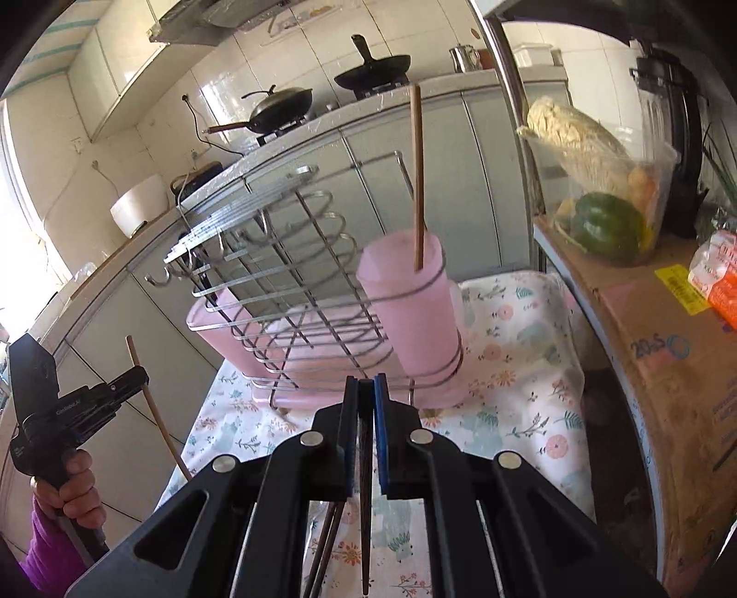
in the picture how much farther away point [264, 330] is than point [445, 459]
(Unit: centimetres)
around 23.9 cm
